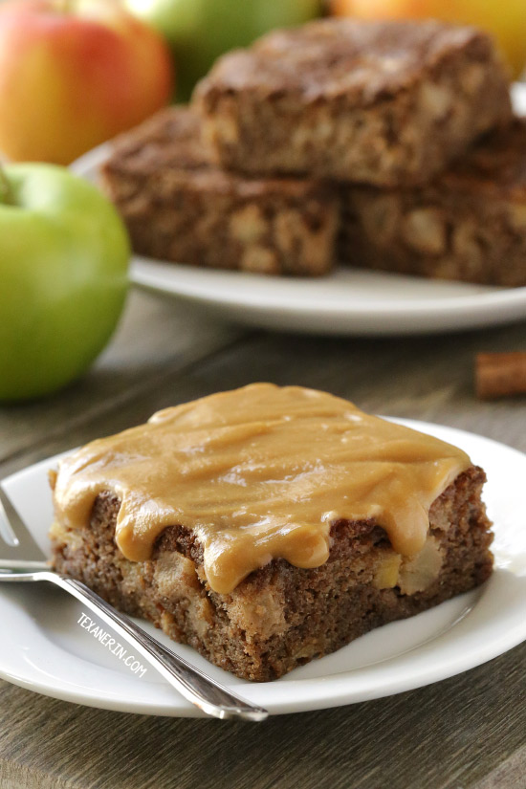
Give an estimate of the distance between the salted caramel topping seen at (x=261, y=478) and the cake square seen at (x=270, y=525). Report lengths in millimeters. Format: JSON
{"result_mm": 20}
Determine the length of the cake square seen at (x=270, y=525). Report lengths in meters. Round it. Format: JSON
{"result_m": 0.09}
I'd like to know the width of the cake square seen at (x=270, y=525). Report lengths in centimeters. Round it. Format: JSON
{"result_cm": 6}
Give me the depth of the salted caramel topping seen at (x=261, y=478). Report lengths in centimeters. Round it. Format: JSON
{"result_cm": 33}
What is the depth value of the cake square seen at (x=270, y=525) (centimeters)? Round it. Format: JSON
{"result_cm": 31}
